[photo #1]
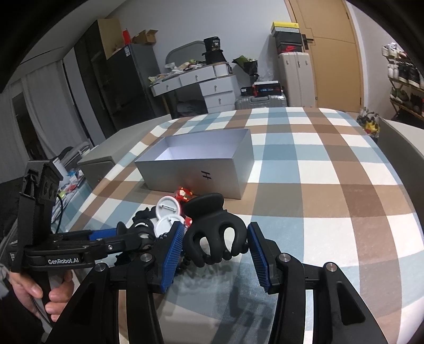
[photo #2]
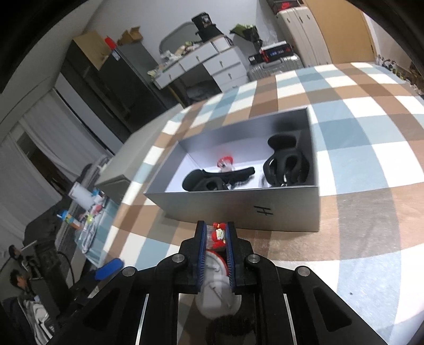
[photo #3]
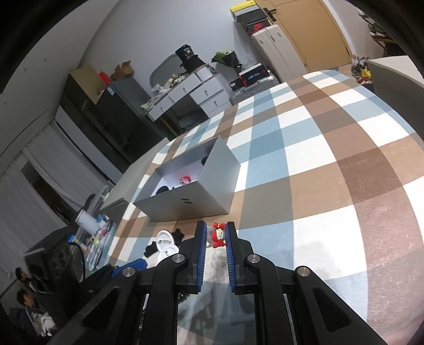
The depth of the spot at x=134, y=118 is 70 inches.
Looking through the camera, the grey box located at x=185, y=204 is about 9 inches away.
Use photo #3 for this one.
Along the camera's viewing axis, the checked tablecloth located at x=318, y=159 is 7 inches out.
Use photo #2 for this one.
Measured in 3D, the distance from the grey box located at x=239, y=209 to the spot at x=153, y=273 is 3 inches.
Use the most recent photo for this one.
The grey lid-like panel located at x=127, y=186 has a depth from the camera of 21 inches.
